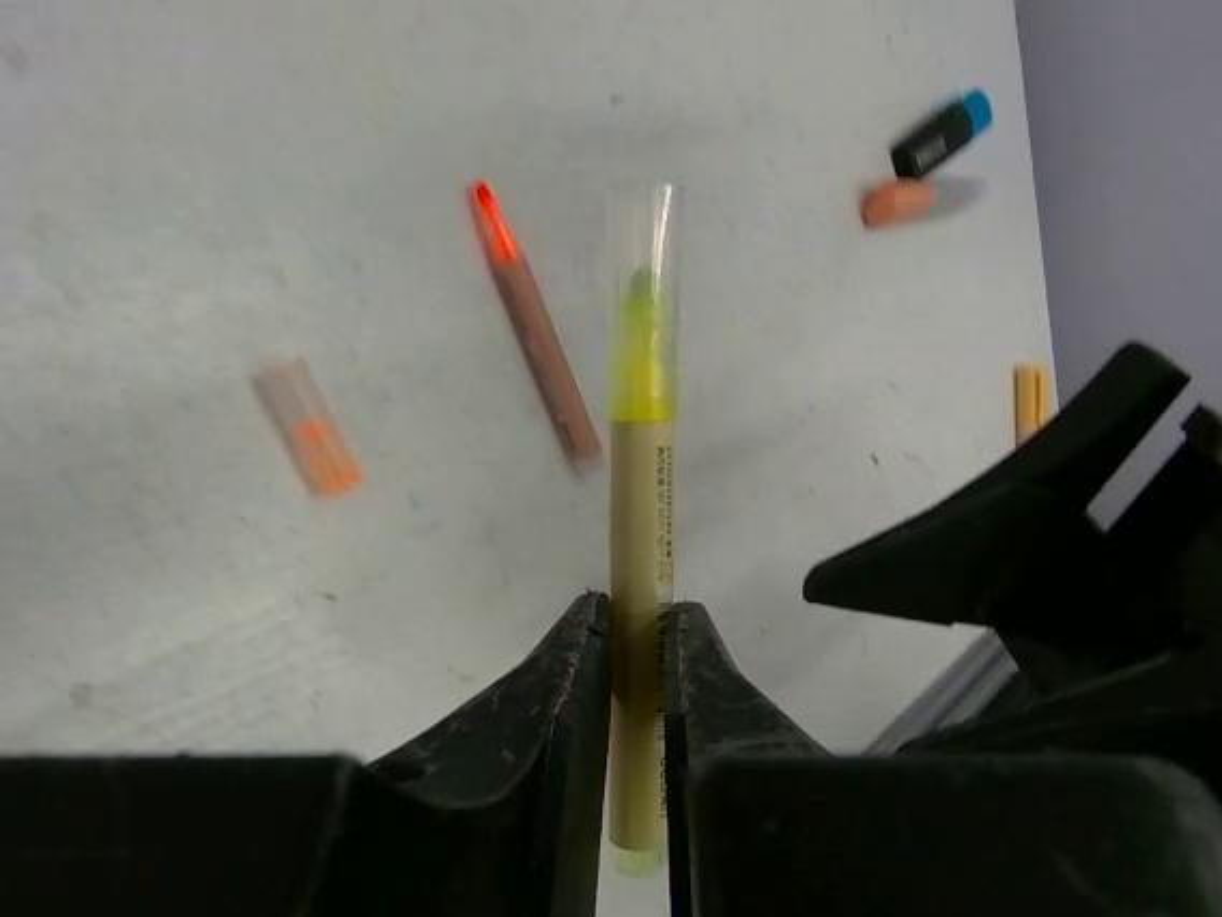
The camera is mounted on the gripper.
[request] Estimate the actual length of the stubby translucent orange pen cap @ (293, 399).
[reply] 0.04 m
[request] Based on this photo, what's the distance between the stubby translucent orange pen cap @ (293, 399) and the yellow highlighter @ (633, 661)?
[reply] 0.15 m
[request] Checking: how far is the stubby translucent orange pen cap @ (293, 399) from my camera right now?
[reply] 0.24 m
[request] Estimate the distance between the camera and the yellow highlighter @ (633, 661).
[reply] 0.15 m
